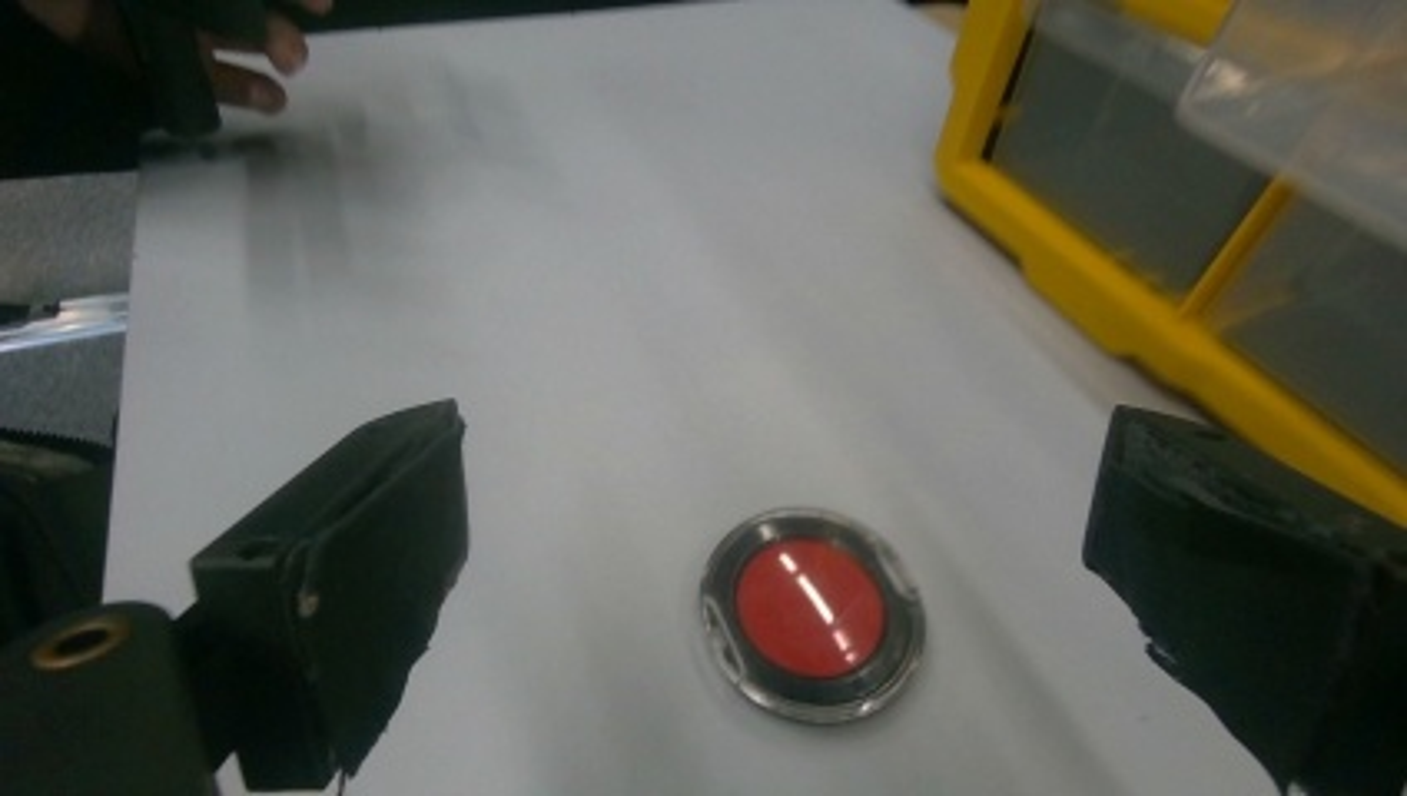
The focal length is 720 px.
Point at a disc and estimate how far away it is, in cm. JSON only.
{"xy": [811, 611], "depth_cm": 19.6}
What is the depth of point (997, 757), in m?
0.180
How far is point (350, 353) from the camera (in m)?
0.261
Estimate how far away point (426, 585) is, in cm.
8.0
